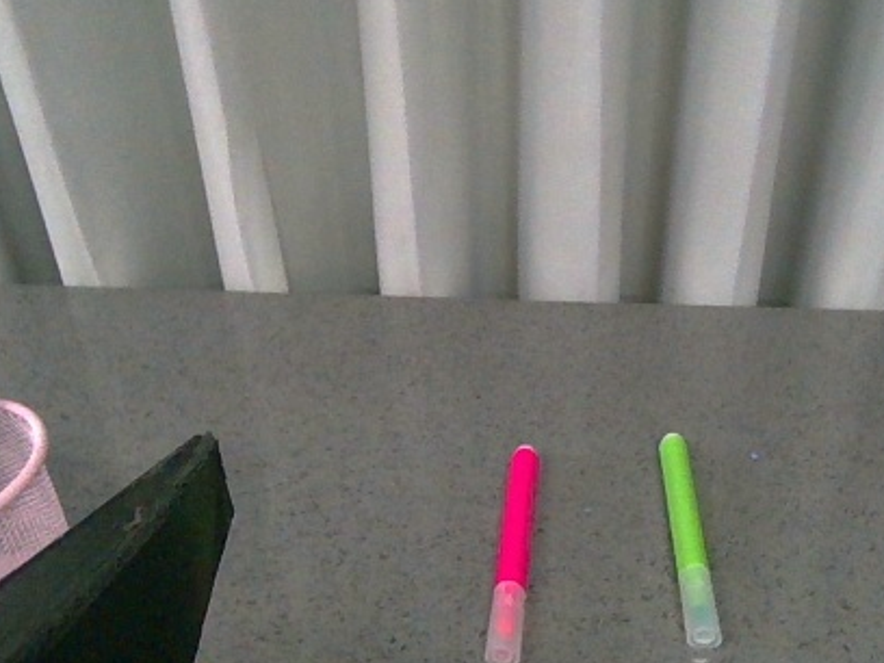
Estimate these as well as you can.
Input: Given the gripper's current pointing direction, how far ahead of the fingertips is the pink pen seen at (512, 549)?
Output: 8.7 in or so.
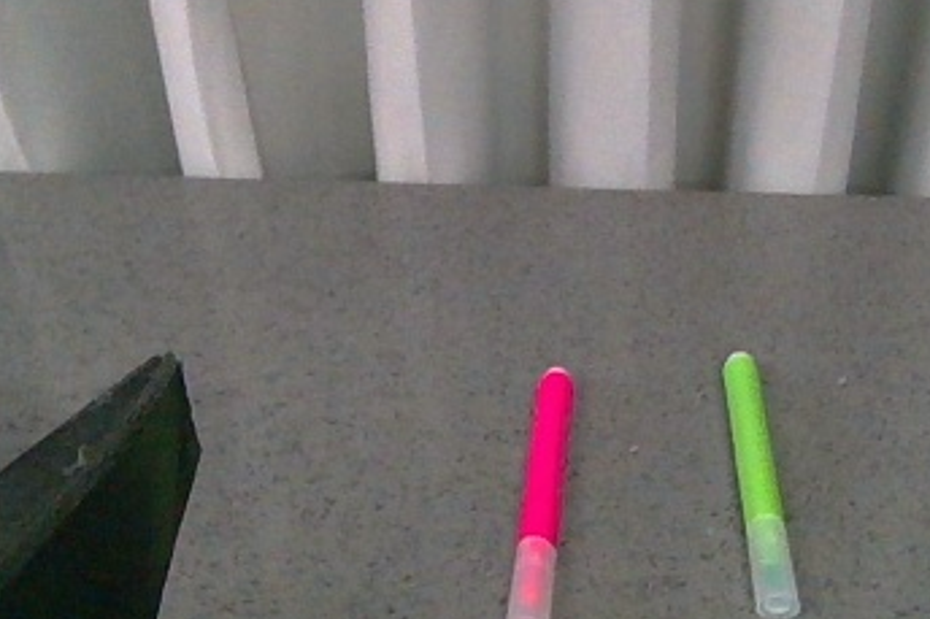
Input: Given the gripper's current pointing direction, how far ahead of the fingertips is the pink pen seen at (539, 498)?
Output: 8.7 in or so.
